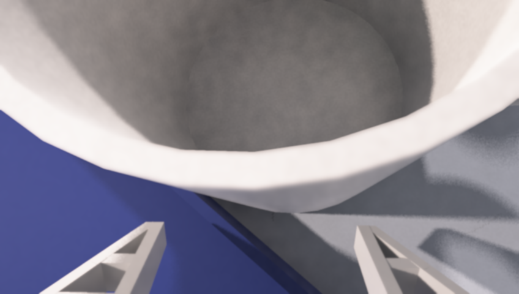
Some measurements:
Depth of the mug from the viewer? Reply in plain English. Roughly 121 mm from the viewpoint.
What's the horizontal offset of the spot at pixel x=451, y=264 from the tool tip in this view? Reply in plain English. I'd say 57 mm to the right.
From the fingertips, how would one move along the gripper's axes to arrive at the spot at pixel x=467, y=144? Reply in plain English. Move 65 mm to the right, 15 mm up and 27 mm forward.
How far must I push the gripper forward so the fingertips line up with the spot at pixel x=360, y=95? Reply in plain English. 37 mm.
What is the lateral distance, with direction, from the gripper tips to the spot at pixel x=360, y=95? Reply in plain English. It's 33 mm to the right.
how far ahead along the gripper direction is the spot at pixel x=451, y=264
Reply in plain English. 7 mm ahead.
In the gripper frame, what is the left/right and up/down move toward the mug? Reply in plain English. Adjust 1 mm to the left and 29 mm up.
